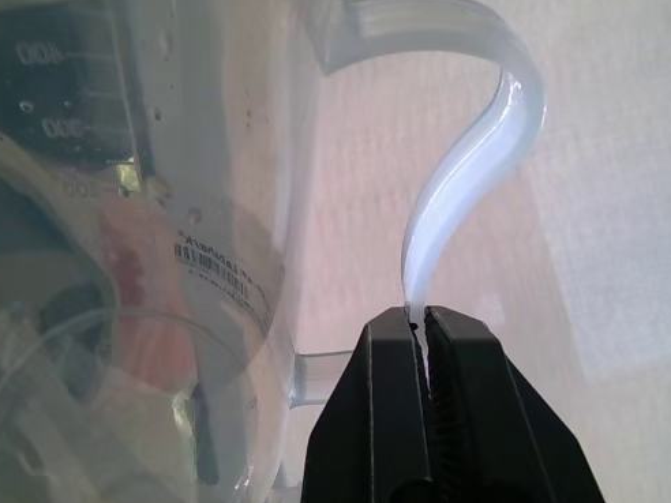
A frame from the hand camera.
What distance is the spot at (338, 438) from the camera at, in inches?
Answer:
2.6
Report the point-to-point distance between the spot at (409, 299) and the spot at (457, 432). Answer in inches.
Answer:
1.1
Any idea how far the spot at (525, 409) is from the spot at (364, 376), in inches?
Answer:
0.8
